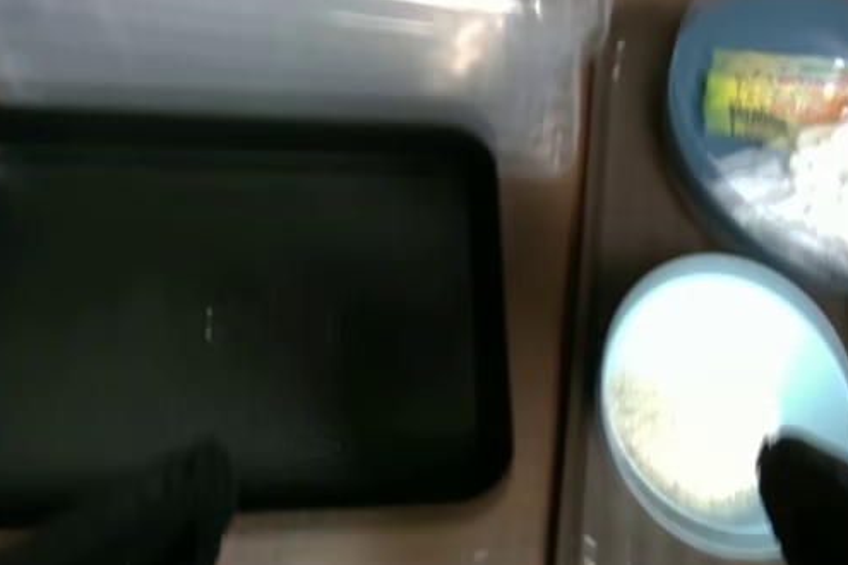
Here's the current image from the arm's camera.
Distance from the claw tips to the black tray at pixel (220, 276) is estimated at 0.224 meters.
